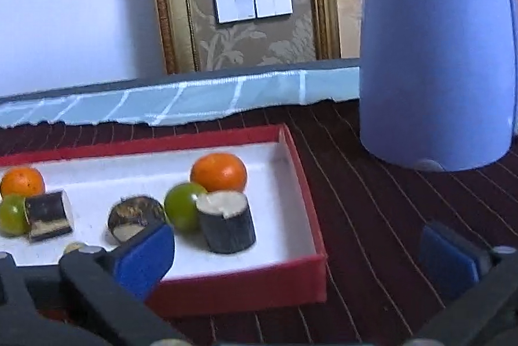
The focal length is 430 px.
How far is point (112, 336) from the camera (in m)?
0.062
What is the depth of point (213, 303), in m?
0.208
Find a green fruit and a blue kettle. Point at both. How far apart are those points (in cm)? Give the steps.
Green fruit: at (181, 212), depth ≈ 27.7 cm
Blue kettle: at (444, 73), depth ≈ 32.5 cm
Gap across the image ≈ 21.6 cm
Depth gap = 32.5 − 27.7 = 4.8 cm
Distance = √(gap across the image² + depth gap²) = √(21.6² + 4.8²) = 22.1 cm
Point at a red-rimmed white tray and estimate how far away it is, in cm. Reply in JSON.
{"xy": [283, 270], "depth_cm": 20.6}
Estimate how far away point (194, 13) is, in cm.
92.1
